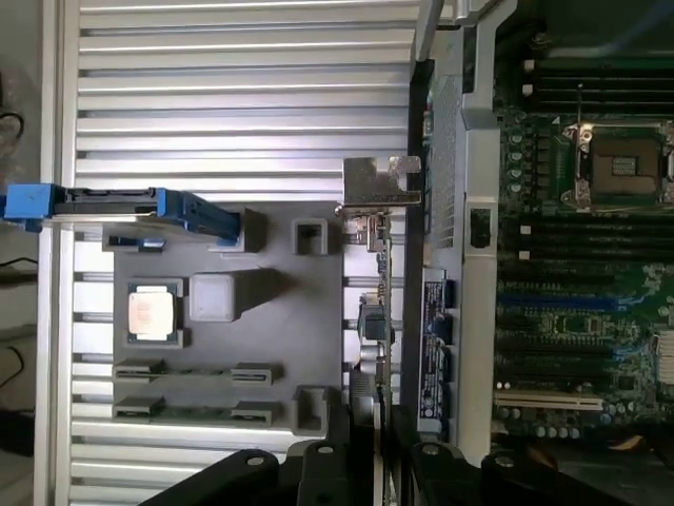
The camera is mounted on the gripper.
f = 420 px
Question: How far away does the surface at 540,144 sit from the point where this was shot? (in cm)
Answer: 34.4

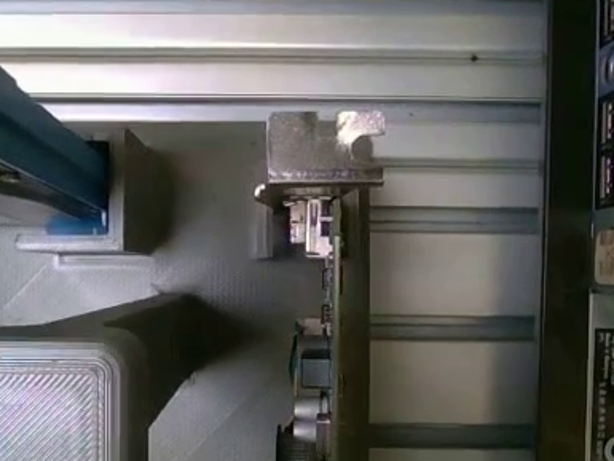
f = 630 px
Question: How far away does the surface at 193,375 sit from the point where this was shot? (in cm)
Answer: 21.5

